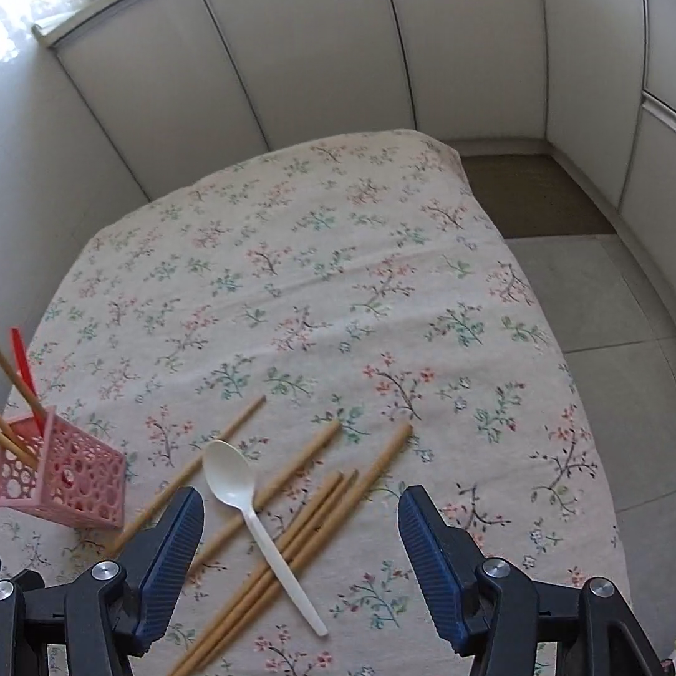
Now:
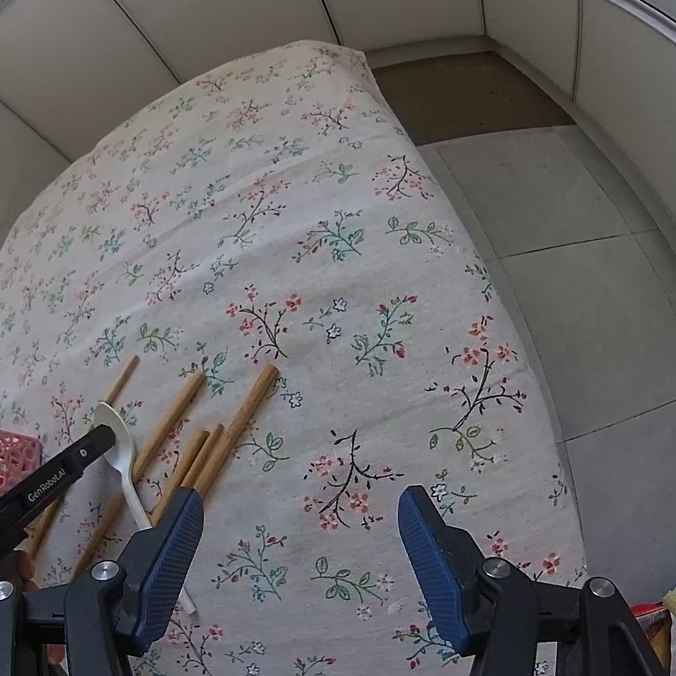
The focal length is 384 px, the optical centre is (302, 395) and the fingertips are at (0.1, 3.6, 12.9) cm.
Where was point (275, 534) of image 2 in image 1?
[401, 568]
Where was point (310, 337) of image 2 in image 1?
[441, 406]
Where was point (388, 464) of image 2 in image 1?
[500, 513]
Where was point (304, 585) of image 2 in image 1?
[422, 614]
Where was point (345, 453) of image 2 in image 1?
[468, 502]
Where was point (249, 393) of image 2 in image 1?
[387, 446]
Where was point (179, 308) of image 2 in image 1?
[313, 360]
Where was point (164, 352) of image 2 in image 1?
[296, 397]
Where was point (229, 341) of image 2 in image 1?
[365, 398]
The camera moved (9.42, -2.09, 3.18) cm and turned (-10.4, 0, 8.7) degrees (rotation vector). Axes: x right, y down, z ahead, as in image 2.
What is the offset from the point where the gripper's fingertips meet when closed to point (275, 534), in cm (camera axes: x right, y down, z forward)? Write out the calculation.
Match in image 1: (401, 568)
Lens distortion: too large to triangulate
Estimated depth ≈ 21.2 cm
Right of the camera ≈ -1.5 cm
Down from the camera ≈ 8.0 cm
From the fingertips = (right, down, depth) - fingertips = (-1.5, 8.0, 21.2) - (0.1, 3.6, 12.9) = (-1.6, 4.4, 8.3) cm
If I closed now, would that point be between the fingertips? no
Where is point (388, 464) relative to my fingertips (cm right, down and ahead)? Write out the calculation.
Match in image 1: (500, 513)
Lens distortion: too large to triangulate
Estimated depth ≈ 20.2 cm
Right of the camera ≈ 4.7 cm
Down from the camera ≈ 3.7 cm
From the fingertips = (right, down, depth) - fingertips = (4.7, 3.7, 20.2) - (0.1, 3.6, 12.9) = (4.6, 0.1, 7.3) cm
If I closed now, would that point be between the fingertips? no
